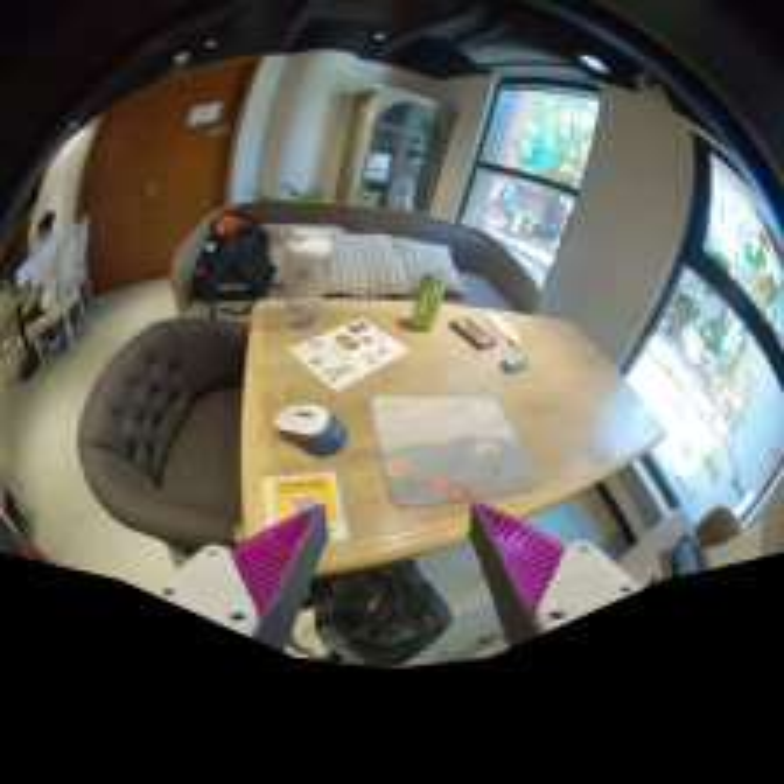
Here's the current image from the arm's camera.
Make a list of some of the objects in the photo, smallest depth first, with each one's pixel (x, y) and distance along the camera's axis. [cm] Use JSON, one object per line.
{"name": "yellow and white card", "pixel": [281, 495], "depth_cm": 37.2}
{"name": "white and blue mouse", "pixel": [313, 428], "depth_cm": 42.1}
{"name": "gray mouse pad", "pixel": [435, 449], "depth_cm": 48.3}
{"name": "clear plastic bottle", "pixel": [309, 250], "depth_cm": 53.4}
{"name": "brown tufted armchair", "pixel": [159, 446], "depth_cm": 60.2}
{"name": "white sticker sheet", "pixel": [344, 355], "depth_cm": 61.7}
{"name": "green can", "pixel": [425, 306], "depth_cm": 70.3}
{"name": "black backpack", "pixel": [379, 614], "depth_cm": 74.3}
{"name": "black remote control", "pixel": [467, 327], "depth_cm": 79.0}
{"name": "white pen", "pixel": [498, 323], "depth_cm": 86.2}
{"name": "black backpack", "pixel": [232, 264], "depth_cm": 116.5}
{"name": "striped cushion", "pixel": [362, 264], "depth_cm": 137.0}
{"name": "striped cushion", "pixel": [278, 232], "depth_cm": 137.2}
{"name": "striped cushion", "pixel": [418, 257], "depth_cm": 153.6}

